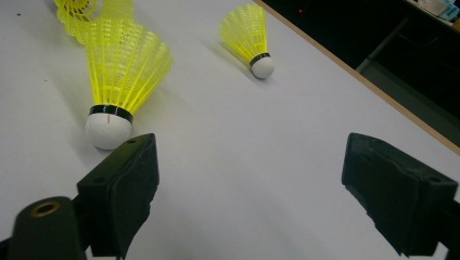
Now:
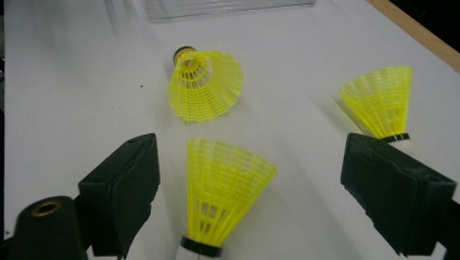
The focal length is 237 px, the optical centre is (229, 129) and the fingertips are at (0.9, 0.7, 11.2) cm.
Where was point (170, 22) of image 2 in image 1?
out of view
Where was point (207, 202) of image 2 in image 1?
[111, 73]
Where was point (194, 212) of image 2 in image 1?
[99, 85]
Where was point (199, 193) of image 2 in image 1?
[101, 67]
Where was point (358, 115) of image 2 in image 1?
[235, 46]
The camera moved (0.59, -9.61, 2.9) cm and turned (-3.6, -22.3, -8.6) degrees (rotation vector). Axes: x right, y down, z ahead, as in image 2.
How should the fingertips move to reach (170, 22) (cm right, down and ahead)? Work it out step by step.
In image 1: out of view, so can't triangulate
Depth by eye ≈ 28.6 cm
Right of the camera ≈ -7.1 cm
Down from the camera ≈ -13.1 cm
Offset = (right, down, depth) - fingertips = (-7.1, -13.1, 28.6) - (0.9, 0.7, 11.2) = (-8.0, -13.8, 17.4) cm
Between the fingers? no
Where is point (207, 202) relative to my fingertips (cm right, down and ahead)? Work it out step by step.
In image 1: (111, 73)
Lens distortion: small
With the camera's turn undone = (111, 73) rotated by (3.6, 22.3, 8.6) degrees = (220, 54)
Shift in y = 54 - 202 = -148 px
Pixels from centre = 54 - 129 = -75 px
Depth = (focal length × move down - pixels from centre × move ahead) / shift = (237 × (-9.61) - (-75) × 2.9) / (-148) = (-2277.57 - (-217.5)) / (-148) = -2060.07 / (-148) = 13.9 cm
Right of the camera = (x - centre x) × depth / focal length = (207 - 229) × 13.9 / 237 = -1.3 cm
Down from the camera = (y - centre y) × depth / focal length = (202 - 129) × 13.9 / 237 = 4.3 cm
Offset = (right, down, depth) - fingertips = (-1.3, 4.3, 13.9) - (0.9, 0.7, 11.2) = (-2.2, 3.6, 2.7) cm
Between the fingers? no
